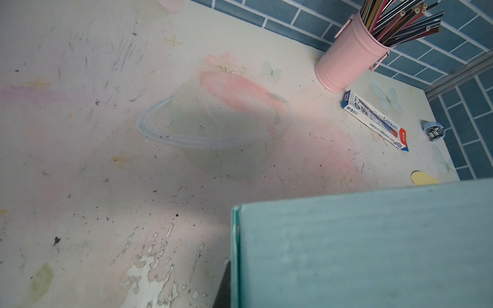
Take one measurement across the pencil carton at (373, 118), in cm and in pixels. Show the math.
Real span ≈ 19.2 cm
Opposite edges: (343, 96), (406, 143)
Span in pixels = √((406 - 343)² + (143 - 96)²) = 79 px
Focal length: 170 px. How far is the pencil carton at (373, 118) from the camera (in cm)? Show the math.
Depth = focal length · real span / span in pixels = 170 · 19.2 / 79 = 41.3 cm
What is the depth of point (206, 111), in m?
0.289
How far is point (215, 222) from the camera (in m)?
0.240
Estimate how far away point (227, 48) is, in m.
0.349
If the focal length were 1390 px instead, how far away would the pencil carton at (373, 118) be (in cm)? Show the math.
Depth = focal length · real span / span in pixels = 1390 · 19.2 / 79 = 337.8 cm
